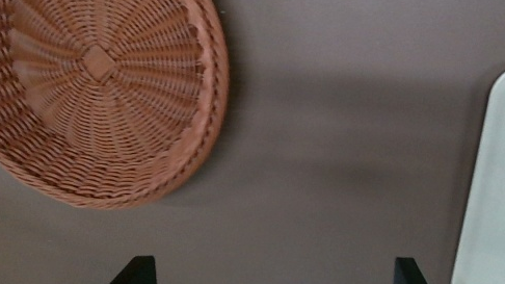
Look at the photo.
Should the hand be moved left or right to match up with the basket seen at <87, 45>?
left
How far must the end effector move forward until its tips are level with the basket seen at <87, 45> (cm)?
27.3 cm
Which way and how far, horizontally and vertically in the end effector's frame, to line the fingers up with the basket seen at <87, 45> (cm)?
left: 21.5 cm, up: 10.0 cm
